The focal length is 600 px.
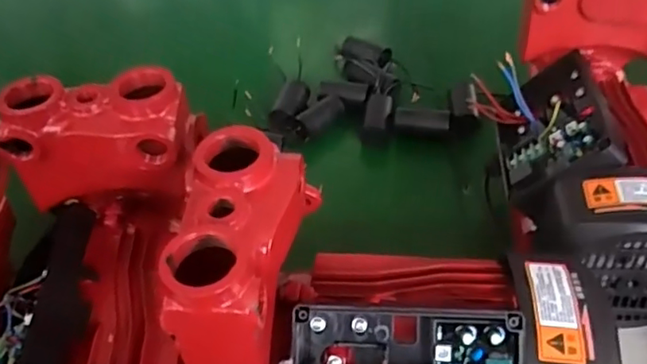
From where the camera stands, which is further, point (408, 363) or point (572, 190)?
point (572, 190)

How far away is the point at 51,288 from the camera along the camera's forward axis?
34.9 cm

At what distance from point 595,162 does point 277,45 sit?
259.4 cm

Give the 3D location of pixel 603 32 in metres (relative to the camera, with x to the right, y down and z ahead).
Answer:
(0.229, -0.122, 0.486)

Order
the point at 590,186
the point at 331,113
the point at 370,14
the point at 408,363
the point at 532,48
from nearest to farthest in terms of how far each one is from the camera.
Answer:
the point at 408,363
the point at 590,186
the point at 532,48
the point at 331,113
the point at 370,14

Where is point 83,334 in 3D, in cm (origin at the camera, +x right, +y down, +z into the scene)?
(-13.9, 8.9, 34.6)

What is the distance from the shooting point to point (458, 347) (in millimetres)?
322

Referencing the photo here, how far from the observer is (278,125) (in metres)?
0.633

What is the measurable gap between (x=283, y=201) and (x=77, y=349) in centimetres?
14.8

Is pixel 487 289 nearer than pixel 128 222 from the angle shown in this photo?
Yes

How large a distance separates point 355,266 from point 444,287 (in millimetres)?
59

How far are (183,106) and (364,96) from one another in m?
0.292

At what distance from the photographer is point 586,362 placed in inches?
12.61

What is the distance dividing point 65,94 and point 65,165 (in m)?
0.046

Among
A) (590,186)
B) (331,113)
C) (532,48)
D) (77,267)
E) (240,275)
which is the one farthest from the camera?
(331,113)

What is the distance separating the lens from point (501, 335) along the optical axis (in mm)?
316

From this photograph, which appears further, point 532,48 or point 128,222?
point 532,48

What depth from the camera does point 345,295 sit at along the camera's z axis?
14.14 inches

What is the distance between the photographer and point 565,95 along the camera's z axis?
0.490 m

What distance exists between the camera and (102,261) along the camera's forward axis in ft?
1.265

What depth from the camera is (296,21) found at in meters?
2.882

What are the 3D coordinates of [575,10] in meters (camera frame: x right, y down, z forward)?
(0.198, -0.135, 0.469)

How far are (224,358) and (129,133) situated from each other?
15.3cm
